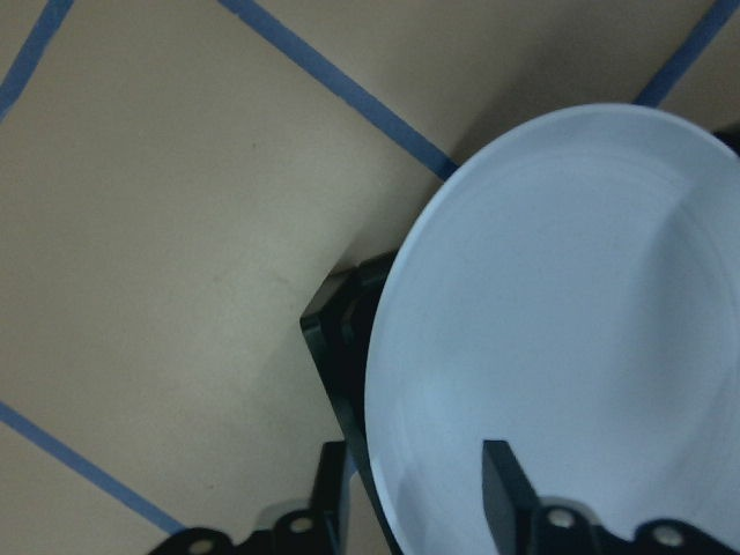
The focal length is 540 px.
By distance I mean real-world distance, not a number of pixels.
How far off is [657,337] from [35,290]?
296 mm

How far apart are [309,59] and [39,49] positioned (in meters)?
0.124

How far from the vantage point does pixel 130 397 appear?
0.277 m

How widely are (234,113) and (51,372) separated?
6.43 inches

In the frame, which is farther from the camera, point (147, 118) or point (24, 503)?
point (24, 503)

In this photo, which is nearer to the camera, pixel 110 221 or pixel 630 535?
pixel 630 535

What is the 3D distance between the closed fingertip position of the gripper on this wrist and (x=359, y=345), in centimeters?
5.7

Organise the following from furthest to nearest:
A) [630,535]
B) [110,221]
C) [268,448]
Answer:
[268,448] → [110,221] → [630,535]

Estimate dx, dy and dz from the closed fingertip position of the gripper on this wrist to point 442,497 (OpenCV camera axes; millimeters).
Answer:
(15, 28, 51)

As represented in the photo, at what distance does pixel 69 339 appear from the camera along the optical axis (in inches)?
10.70

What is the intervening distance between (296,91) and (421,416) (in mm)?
153

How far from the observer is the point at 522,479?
13.1 centimetres

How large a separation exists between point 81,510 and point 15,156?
0.619 ft

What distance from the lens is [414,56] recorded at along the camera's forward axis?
0.785ft

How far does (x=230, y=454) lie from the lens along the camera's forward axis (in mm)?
282

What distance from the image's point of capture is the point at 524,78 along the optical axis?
0.239 m

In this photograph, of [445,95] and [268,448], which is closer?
[445,95]

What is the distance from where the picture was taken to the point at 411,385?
0.699ft

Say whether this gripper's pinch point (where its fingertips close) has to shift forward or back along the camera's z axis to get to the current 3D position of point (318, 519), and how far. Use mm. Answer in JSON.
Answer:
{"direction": "back", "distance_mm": 46}

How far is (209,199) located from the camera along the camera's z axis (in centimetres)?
25.5

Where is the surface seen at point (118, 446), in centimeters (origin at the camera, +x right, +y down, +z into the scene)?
(-13.4, 8.8, 28.3)

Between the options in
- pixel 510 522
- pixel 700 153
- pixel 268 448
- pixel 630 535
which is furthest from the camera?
pixel 268 448

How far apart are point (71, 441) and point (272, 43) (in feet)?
0.746

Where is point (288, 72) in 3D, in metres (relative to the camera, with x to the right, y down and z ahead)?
(-0.038, -0.094, 0.242)

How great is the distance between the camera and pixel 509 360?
0.232 m

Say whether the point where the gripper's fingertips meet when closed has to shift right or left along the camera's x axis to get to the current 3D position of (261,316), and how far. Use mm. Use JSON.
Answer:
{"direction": "left", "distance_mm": 68}

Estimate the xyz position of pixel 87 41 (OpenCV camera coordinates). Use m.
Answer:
(-0.130, -0.108, 0.242)
